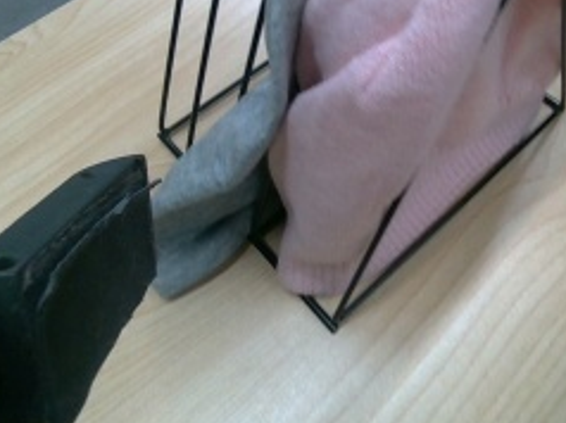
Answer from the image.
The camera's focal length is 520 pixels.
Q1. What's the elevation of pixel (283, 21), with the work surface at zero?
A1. approx. 13.5 centimetres

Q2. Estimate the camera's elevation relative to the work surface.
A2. approx. 25.5 centimetres

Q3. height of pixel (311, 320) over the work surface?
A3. approx. 0.0 centimetres

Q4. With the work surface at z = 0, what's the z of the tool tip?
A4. approx. 15.6 centimetres

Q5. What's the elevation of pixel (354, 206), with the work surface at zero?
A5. approx. 9.0 centimetres

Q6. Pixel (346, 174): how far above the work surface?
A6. approx. 10.7 centimetres

